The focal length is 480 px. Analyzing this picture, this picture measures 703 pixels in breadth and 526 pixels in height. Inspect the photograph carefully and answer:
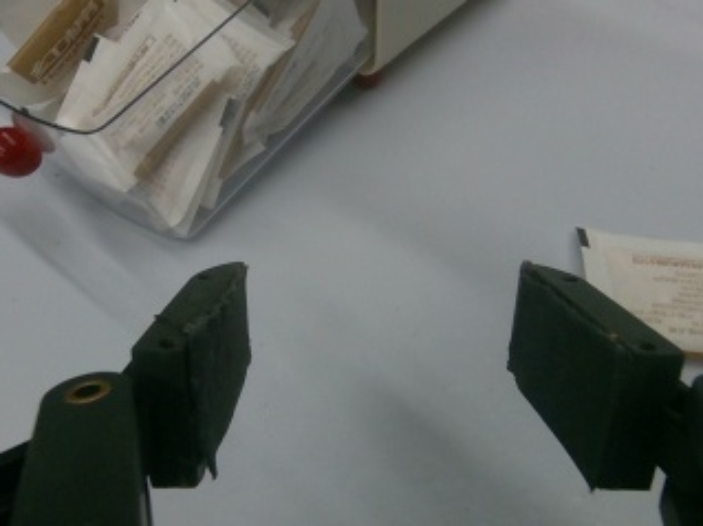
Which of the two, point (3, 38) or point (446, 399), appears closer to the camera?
point (446, 399)

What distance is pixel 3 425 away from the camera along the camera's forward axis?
0.455 ft

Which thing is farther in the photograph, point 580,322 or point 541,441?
point 541,441

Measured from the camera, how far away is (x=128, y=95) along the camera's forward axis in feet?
0.530

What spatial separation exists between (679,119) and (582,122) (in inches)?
1.66

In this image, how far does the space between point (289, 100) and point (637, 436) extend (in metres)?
0.150

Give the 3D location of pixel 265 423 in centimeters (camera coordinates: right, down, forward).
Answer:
(-2.5, 4.7, 13.8)

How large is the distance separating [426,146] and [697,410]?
0.156 metres

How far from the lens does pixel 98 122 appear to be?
0.165m

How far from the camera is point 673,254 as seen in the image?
0.169 metres

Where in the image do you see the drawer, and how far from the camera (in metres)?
[128,207], 0.171 metres

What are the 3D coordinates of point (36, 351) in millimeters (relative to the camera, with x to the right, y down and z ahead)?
(-103, 29, 152)

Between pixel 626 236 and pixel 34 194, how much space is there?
0.231 meters

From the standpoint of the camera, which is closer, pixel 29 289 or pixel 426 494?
pixel 426 494

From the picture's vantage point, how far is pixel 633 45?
0.807 ft

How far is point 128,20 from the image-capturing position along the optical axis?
0.178 m

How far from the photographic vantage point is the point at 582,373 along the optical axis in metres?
0.076

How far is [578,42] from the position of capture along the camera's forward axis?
0.812 ft
